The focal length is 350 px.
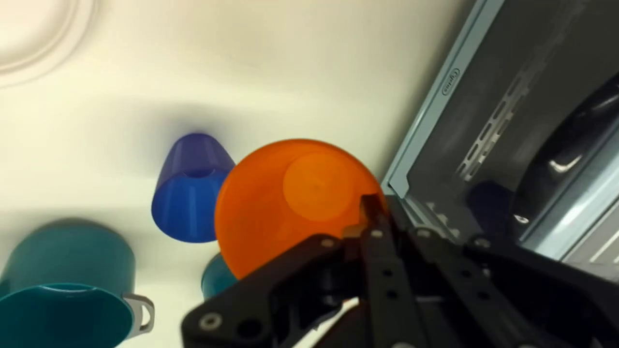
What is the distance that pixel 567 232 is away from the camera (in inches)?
9.92

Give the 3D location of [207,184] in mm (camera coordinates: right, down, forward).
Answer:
(-91, 9, 312)

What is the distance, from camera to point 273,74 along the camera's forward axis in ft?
1.069

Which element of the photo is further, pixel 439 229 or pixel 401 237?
pixel 439 229

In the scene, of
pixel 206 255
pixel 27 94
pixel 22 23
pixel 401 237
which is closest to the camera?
pixel 401 237

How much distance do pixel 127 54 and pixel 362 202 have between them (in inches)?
9.13

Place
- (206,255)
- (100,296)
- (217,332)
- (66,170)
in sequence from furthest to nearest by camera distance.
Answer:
(206,255)
(100,296)
(66,170)
(217,332)

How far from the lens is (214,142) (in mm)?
332

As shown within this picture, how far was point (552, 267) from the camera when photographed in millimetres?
107

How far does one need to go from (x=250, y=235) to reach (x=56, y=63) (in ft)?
0.671

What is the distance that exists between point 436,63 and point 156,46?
0.270m

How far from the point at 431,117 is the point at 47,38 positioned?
0.325 metres

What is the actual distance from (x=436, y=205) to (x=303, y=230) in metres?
0.236

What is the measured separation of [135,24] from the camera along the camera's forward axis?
269 millimetres

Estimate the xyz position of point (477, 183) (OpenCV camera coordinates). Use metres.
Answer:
(0.194, 0.011, 0.414)

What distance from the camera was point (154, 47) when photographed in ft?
0.927

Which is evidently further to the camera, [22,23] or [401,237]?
[22,23]

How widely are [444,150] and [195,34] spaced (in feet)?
0.931

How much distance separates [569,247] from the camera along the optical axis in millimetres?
263

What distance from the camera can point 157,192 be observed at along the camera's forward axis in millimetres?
271

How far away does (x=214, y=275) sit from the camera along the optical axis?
1.398 feet

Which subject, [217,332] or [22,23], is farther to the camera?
[22,23]

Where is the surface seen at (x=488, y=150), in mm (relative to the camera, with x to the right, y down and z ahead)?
(198, -27, 397)
